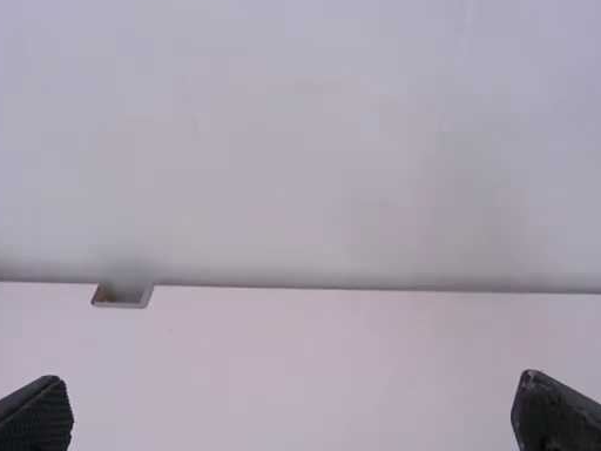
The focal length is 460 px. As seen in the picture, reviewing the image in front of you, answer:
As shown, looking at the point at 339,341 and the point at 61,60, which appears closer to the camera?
the point at 61,60

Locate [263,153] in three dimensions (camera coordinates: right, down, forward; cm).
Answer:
(-3.2, -6.3, 40.2)

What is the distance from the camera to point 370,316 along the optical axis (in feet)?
1.510

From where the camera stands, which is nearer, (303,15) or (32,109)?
(303,15)

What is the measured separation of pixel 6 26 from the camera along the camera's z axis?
343mm

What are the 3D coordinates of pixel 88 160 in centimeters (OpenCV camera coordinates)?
(-19.7, -6.0, 42.1)

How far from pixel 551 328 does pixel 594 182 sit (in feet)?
0.461

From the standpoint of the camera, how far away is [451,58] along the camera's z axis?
1.106 ft

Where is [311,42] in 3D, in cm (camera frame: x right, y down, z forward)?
(0.8, -13.3, 33.6)

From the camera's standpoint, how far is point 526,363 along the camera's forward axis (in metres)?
0.414

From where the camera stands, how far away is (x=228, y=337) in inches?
17.68

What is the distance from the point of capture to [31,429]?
0.080m

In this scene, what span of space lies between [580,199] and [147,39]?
0.387 metres

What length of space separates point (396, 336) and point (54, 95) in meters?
0.372

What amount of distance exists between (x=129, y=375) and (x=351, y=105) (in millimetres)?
314

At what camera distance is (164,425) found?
38.7 centimetres

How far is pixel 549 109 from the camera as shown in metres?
0.359

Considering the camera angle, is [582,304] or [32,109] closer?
[32,109]

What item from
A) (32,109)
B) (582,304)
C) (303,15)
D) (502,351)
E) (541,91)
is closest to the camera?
(303,15)

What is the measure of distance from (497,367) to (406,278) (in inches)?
4.89

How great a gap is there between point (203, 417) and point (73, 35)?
0.326m

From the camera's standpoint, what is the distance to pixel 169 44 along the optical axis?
0.343 meters

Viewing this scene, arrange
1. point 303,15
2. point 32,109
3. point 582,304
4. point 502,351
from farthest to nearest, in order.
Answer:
point 582,304, point 502,351, point 32,109, point 303,15
